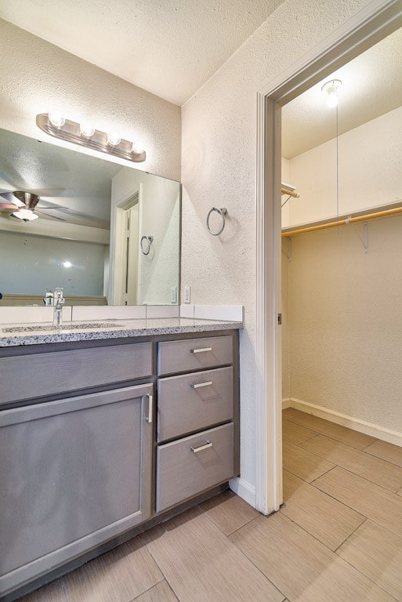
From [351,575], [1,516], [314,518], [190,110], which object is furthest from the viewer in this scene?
[190,110]

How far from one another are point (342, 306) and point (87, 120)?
2330 millimetres

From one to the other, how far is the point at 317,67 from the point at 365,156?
50.3 inches

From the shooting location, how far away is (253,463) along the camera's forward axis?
1.40 m

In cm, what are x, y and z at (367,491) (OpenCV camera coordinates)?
(91, 104, 150)

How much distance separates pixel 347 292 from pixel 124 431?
6.83 ft

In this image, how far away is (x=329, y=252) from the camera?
97.5 inches

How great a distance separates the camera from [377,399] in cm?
213

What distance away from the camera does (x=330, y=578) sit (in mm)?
998

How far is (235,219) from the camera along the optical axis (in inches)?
61.2

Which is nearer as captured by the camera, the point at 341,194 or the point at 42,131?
the point at 42,131

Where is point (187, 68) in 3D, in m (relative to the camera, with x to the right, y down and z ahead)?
(-0.08, -1.44, 1.71)

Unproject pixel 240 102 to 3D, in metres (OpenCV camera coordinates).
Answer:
(0.22, -1.12, 1.55)

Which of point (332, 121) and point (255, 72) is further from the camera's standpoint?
point (332, 121)

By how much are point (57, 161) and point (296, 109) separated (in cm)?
170

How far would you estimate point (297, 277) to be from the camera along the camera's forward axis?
2725mm

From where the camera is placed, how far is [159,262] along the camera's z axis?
1.95 meters

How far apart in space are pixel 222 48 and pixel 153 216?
1.03 m

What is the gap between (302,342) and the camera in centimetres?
267

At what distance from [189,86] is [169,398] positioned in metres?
1.98

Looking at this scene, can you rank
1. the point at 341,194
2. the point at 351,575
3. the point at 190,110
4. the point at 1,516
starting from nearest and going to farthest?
the point at 1,516 → the point at 351,575 → the point at 190,110 → the point at 341,194

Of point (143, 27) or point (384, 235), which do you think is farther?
point (384, 235)

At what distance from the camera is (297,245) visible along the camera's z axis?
2721mm
